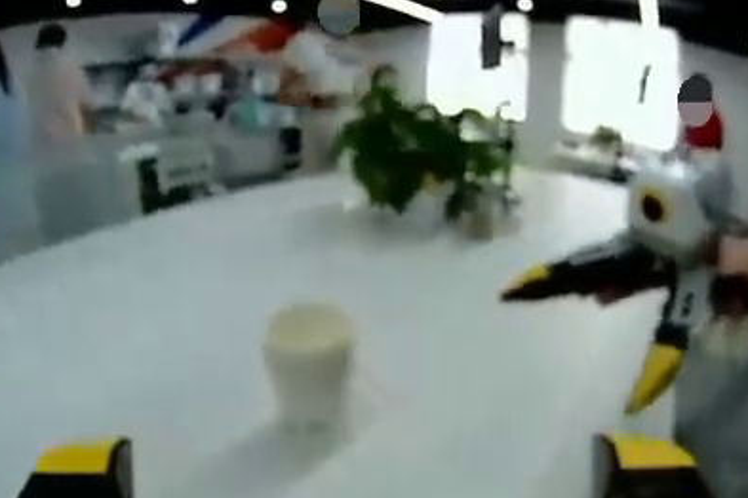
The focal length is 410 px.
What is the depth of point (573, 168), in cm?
302.0
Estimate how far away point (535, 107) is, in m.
4.743
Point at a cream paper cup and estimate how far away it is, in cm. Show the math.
Location: (311, 363)
Edges: (267, 365), (351, 365)
Span in the image = 351 - 267 = 84 px
True span: about 6.5 cm
Distance from the camera = focal length * true span / span in the image = 410 * 6.5 / 84 = 31.7 cm
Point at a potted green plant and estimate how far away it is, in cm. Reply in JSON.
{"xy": [427, 153], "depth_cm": 76.1}
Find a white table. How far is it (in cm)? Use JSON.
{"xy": [82, 352], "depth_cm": 43.6}
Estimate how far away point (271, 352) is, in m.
0.300
